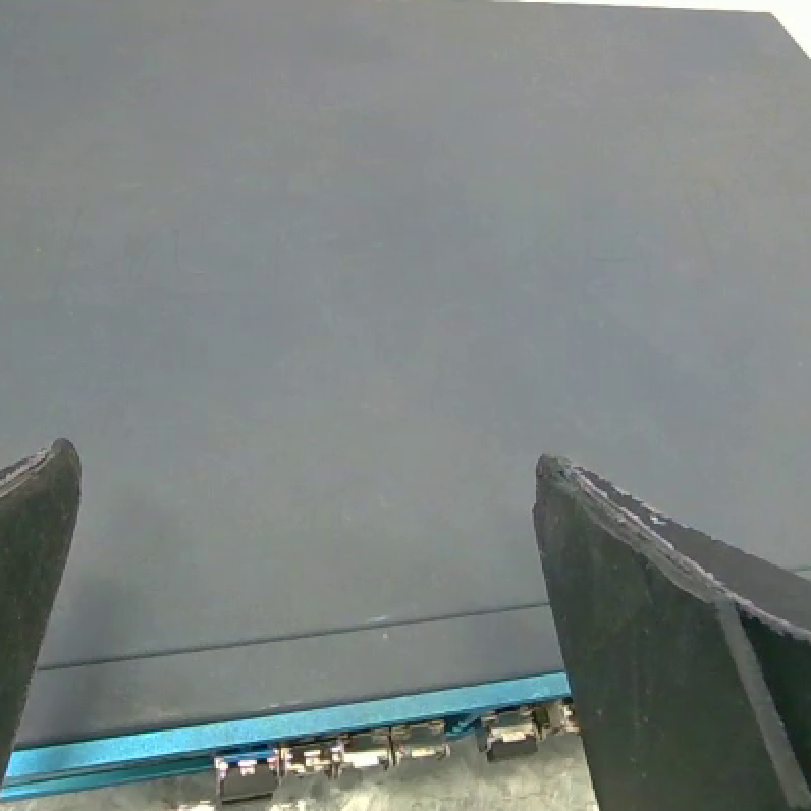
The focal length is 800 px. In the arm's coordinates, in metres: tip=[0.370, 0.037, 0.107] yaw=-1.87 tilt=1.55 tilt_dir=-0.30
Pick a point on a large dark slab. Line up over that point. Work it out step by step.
Large dark slab: pixel (300, 247)
Spot straight below the gripper: (276, 588)
Error right in the image ≈ 0.001 m
Error up in the image ≈ 0.113 m
Image right, in the arm's axes = (cos(yaw), sin(yaw)) = (cos(-1.87), sin(-1.87)) = (-0.295, -0.956)
Image up, in the arm's axes = (-sin(yaw), cos(yaw)) = (0.956, -0.295)
Move = error right * image right + error up * image up = 0.001 * (-0.295, -0.956) + 0.113 * (0.956, -0.295) = (0.108, -0.034) m
Goal = tip + move = (0.370, 0.037) + (0.108, -0.034) = (0.478, 0.003) m
Distance to move = sqrt(0.108^2 + (-0.034)^2) = 0.113 m
Lined up to begin with (within 0.02 m)? 0.113 >= 0.02, so no
